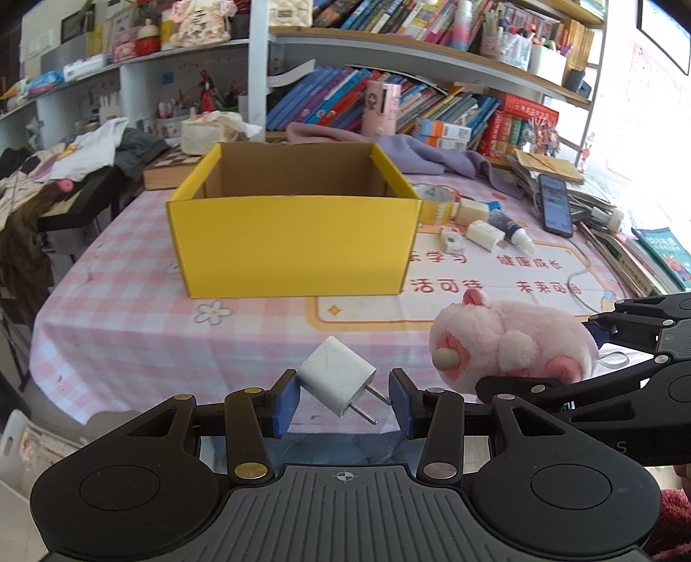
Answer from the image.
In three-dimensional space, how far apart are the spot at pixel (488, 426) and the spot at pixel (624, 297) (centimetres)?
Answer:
roughly 57.1 cm
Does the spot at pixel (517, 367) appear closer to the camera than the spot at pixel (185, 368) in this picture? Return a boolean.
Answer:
true
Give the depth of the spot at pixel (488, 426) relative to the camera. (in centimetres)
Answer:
roughly 8.8 cm
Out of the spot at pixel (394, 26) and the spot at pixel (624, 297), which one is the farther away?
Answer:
the spot at pixel (394, 26)
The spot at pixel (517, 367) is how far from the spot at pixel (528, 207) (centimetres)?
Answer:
roughly 66.6 cm
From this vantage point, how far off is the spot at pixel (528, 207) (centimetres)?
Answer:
roughly 66.0 cm
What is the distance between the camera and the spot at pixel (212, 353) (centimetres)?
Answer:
roughly 30.1 cm
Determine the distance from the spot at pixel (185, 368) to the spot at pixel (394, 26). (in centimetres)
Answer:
roughly 86.4 cm
